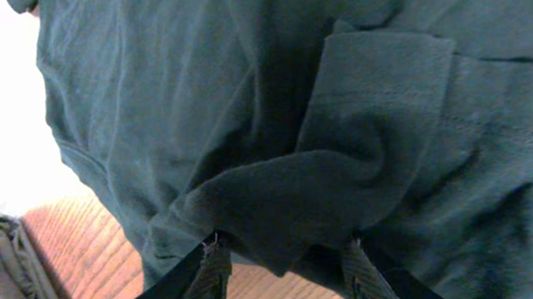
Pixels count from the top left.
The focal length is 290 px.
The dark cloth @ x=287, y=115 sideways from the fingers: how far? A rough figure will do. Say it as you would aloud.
Right one millimetre.
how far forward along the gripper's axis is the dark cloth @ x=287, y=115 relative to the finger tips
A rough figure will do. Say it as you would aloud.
Fifty-five millimetres.
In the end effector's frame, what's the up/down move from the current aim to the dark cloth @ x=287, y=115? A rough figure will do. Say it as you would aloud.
Up twenty-five millimetres.
